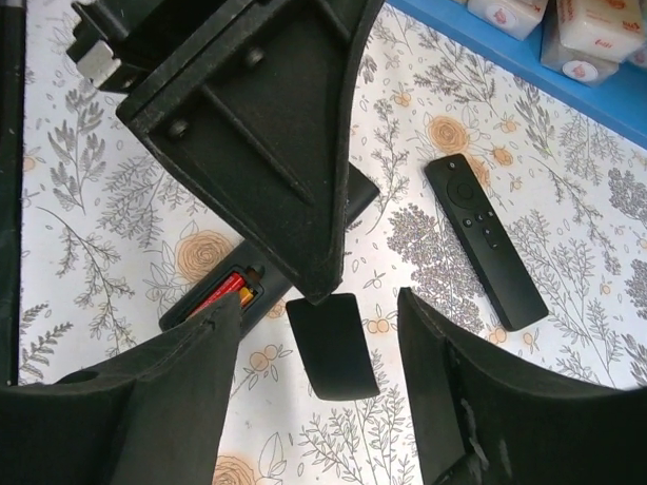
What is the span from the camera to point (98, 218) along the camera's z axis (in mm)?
280

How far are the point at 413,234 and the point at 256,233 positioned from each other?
0.709ft

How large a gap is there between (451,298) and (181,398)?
26.5cm

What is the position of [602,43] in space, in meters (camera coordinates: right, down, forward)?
(0.256, -0.183, 0.379)

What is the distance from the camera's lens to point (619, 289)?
356mm

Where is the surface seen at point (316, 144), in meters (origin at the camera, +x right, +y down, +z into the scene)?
(-0.002, -0.030, 0.127)

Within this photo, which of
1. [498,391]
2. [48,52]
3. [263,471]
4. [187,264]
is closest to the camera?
[498,391]

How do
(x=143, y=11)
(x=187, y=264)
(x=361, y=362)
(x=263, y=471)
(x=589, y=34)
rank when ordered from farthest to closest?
(x=589, y=34)
(x=187, y=264)
(x=263, y=471)
(x=361, y=362)
(x=143, y=11)

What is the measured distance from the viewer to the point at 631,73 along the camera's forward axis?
44.3 centimetres

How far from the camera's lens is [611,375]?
1.068 ft

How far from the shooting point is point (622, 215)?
38.7cm

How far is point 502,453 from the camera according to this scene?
0.06 metres

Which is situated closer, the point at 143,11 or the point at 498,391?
the point at 498,391

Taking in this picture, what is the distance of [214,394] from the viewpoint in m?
0.11

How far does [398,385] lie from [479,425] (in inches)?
8.95

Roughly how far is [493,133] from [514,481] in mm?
374

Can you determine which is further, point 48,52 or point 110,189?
point 48,52

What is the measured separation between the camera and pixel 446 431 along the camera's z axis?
9.0 centimetres

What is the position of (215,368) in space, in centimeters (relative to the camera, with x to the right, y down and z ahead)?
(-2.9, 3.4, 11.1)

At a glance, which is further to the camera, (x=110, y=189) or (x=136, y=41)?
(x=110, y=189)

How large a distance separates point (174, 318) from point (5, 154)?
17.1 cm

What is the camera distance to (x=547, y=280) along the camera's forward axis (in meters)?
0.34

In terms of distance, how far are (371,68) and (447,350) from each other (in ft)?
1.12
